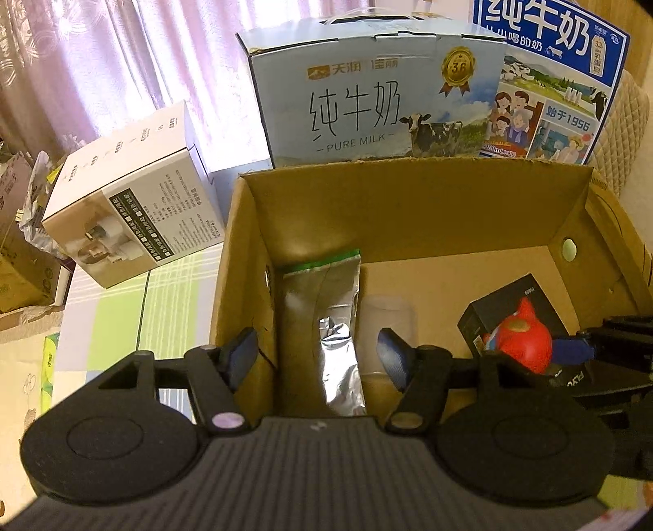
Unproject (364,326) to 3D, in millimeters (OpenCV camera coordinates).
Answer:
(40, 57, 255)

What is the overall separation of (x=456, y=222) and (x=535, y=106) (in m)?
0.242

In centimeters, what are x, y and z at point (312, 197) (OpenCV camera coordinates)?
(-0.4, -4.7, 22.5)

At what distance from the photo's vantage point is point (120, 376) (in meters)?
0.074

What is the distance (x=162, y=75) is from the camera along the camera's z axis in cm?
87.7

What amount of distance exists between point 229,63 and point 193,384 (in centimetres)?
119.0

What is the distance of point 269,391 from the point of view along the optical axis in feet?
0.684

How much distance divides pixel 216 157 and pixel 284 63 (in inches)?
45.92

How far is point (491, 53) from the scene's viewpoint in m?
0.223

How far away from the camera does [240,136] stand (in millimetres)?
1188

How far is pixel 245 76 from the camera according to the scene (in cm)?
99.1

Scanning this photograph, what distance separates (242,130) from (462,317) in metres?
1.188

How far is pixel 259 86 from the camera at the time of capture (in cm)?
20.6

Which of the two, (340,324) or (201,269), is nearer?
(340,324)

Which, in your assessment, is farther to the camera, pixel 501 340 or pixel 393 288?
pixel 393 288

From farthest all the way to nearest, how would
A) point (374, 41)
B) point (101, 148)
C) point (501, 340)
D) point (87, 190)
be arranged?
point (101, 148)
point (87, 190)
point (374, 41)
point (501, 340)

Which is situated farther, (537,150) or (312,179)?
(537,150)

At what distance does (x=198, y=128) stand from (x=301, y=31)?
1081 mm

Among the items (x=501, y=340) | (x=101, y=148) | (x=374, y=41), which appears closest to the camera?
(x=501, y=340)

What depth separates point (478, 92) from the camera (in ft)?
0.861

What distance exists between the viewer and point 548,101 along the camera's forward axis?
0.276 metres

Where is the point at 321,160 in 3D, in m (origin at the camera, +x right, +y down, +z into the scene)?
(0.003, -0.096, 0.283)
